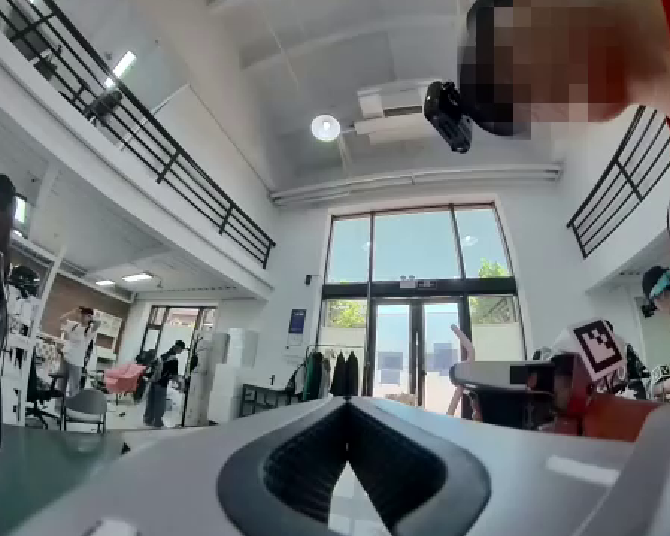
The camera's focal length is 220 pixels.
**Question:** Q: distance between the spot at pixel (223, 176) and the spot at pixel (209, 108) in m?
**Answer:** about 1.28 m

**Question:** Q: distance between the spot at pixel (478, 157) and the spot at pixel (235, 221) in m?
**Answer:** about 5.17 m

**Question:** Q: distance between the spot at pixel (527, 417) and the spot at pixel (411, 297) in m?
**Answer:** about 3.91 m

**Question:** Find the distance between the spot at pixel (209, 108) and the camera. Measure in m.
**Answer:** about 3.34 m

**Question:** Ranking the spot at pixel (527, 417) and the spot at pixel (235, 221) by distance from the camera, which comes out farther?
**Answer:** the spot at pixel (235, 221)

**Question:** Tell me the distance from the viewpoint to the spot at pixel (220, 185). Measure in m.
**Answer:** about 3.78 m

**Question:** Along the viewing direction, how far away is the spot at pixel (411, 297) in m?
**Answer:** about 3.87 m

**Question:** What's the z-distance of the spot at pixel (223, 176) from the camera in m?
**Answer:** about 3.84 m

